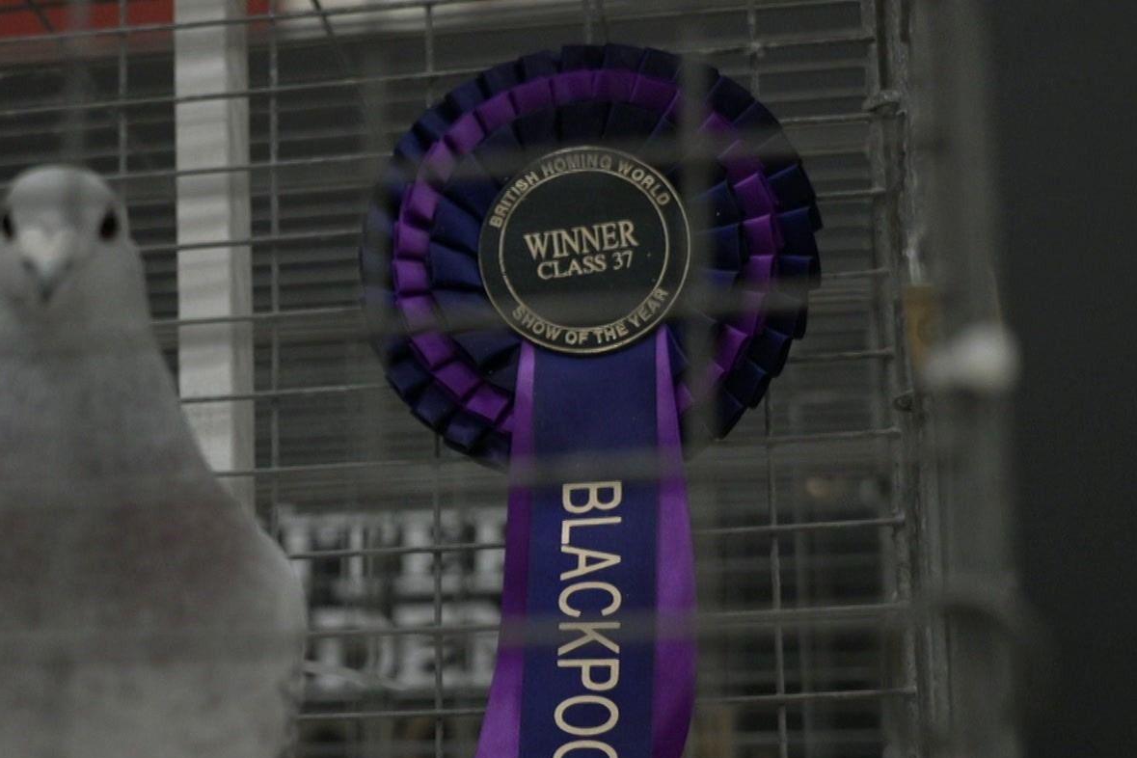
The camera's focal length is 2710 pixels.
Estimate, in the real 3D scene, the distance from the black badge seen at (585, 251) to the purple rosette seen at (561, 116). I need it in cm.
=> 4.7 cm
Need depth of the rosette seen at (591, 401) from the camera. I need it in cm.
=> 86.7 cm
Give me the direct distance from the rosette seen at (591, 401) to the spot at pixel (591, 535). I need it in cm.
=> 4.4 cm
Depth reading at the black badge seen at (585, 251) in cm?
=> 86.4 cm
